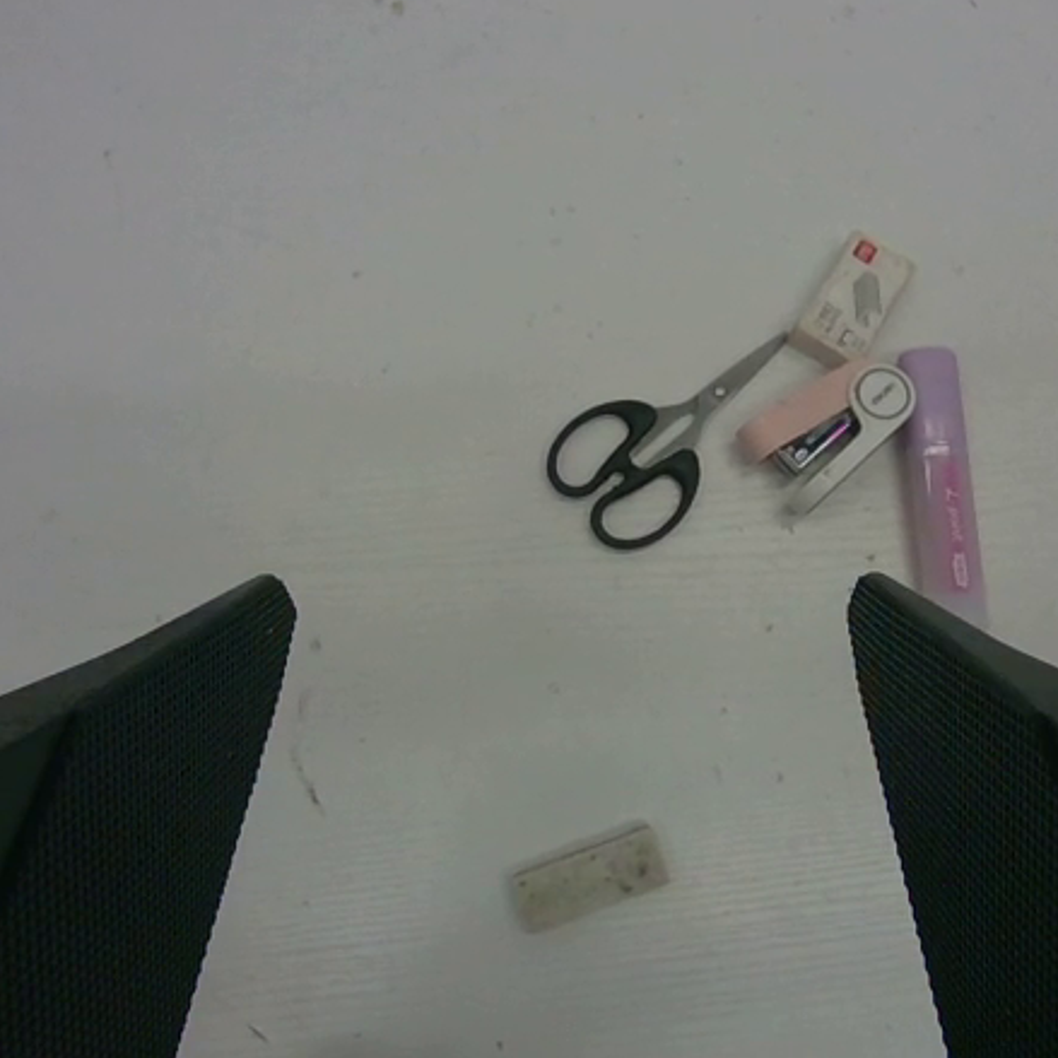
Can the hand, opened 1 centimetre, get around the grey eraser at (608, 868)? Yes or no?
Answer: no
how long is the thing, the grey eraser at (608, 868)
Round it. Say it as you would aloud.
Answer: five centimetres
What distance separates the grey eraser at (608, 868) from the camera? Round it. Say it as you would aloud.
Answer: thirty-three centimetres
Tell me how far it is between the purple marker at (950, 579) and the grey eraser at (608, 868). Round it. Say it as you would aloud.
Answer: seventeen centimetres
